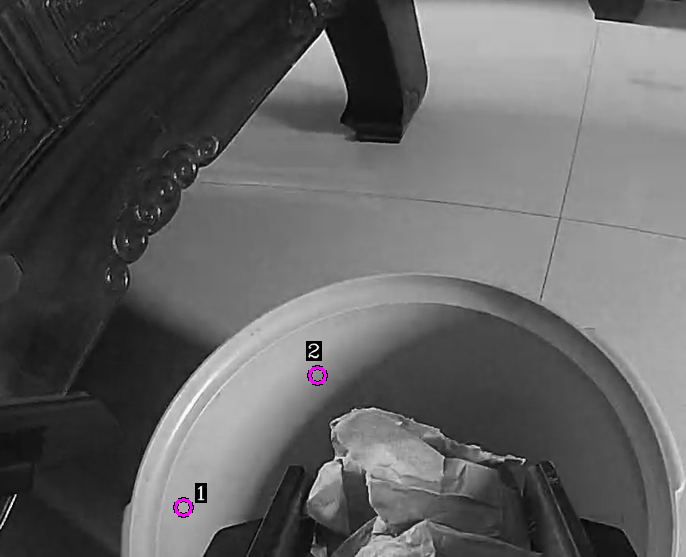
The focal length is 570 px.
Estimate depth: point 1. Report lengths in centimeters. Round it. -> 31 cm.
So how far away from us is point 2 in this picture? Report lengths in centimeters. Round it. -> 37 cm.
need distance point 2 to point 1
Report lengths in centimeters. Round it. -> 12 cm.
